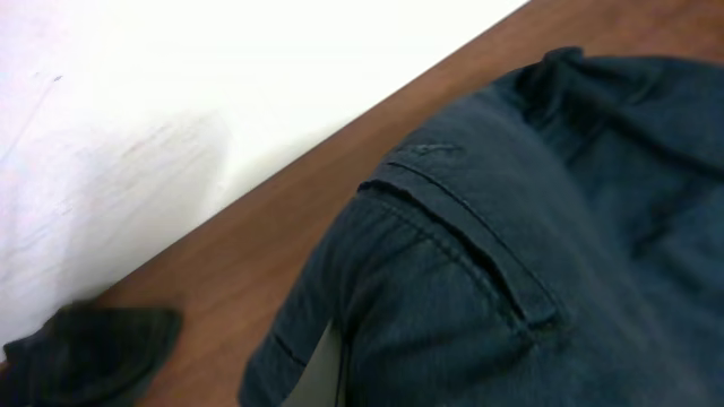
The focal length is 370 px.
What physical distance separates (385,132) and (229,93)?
16.7 cm

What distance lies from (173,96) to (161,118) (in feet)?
0.083

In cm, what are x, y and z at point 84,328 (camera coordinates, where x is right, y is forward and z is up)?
(-34.2, 44.5, -15.2)

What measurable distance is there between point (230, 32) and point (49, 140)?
17.1 cm

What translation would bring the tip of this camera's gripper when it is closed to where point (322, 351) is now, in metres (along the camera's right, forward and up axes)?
(-0.007, -0.023, 0.005)

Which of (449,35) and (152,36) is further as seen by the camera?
(449,35)

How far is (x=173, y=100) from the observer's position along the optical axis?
1.027 ft

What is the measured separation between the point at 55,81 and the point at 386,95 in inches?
11.72

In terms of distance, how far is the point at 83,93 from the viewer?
27.5 cm

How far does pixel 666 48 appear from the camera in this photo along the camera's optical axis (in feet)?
1.082

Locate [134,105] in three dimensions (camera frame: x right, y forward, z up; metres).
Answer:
(-0.190, 0.302, 0.082)

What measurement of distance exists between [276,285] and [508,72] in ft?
1.070

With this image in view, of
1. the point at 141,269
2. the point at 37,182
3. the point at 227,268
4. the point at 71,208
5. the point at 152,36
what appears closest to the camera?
the point at 152,36

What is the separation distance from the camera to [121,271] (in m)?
0.478

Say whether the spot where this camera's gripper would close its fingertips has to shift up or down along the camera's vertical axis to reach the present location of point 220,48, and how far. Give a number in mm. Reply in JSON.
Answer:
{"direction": "up", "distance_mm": 159}

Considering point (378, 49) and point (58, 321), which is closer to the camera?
point (378, 49)

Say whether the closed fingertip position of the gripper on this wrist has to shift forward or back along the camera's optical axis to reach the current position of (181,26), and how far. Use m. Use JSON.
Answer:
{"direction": "forward", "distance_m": 0.173}

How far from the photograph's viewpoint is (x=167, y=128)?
13.11 inches

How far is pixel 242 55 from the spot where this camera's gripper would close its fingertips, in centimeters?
28.5

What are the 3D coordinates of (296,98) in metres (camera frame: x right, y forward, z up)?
(-0.068, 0.372, 0.107)

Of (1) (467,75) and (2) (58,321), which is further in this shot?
(2) (58,321)

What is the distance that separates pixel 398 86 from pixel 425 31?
6.7 centimetres

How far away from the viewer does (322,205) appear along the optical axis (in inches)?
16.20

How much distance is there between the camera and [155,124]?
1.065 ft

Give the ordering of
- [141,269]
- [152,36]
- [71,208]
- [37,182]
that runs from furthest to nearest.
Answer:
[141,269], [71,208], [37,182], [152,36]

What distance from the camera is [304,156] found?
441 mm

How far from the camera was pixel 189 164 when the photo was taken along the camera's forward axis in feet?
1.247
